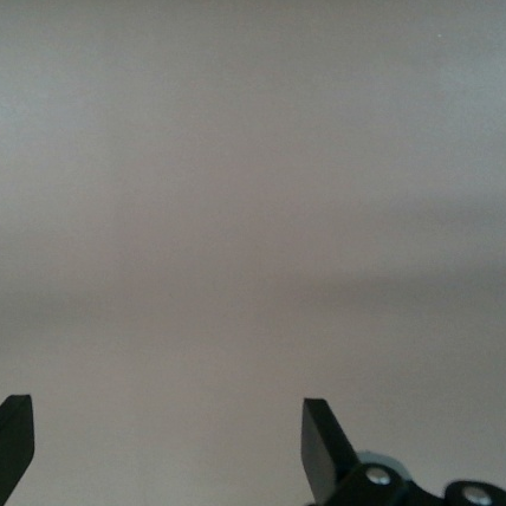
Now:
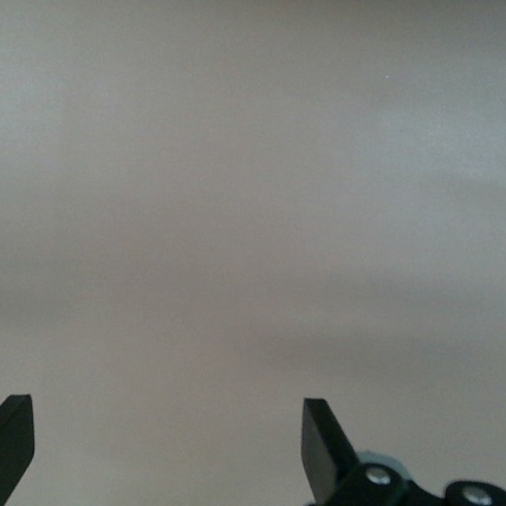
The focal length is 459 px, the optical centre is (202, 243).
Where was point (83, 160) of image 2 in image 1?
[136, 184]
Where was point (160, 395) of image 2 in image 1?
[249, 399]
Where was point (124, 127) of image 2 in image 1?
[170, 144]
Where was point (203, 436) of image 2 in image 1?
[299, 434]
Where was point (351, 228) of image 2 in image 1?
[423, 205]
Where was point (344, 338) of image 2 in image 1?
[432, 320]
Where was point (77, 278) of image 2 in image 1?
[150, 299]
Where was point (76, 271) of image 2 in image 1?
[148, 293]
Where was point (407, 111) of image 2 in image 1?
[468, 69]
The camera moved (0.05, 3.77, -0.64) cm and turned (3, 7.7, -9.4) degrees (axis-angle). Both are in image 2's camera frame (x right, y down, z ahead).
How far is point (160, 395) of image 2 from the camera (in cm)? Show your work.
In image 1: (249, 399)
Lens distortion: small
With the camera's turn undone = (249, 399) rotated by (-3, -7.7, 9.4) degrees = (159, 427)
Shift in y = 427 - 395 = 32 px
Pixels from centre = 427 - 243 = 184 px
Depth = (focal length * move down - pixels from centre * move ahead) / shift = (459 * 3.77 - 184 * (-0.64)) / 32 = (1730.43 - (-117.76)) / 32 = 1848.19 / 32 = 57.8 cm
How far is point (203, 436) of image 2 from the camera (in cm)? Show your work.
In image 1: (299, 434)
Lens distortion: small
With the camera's turn undone = (299, 434) rotated by (-3, -7.7, 9.4) degrees = (203, 468)
Shift in y = 468 - 436 = 32 px
Pixels from centre = 468 - 243 = 225 px
Depth = (focal length * move down - pixels from centre * move ahead) / shift = (459 * 3.77 - 225 * (-0.64)) / 32 = (1730.43 - (-144)) / 32 = 1874.43 / 32 = 58.6 cm
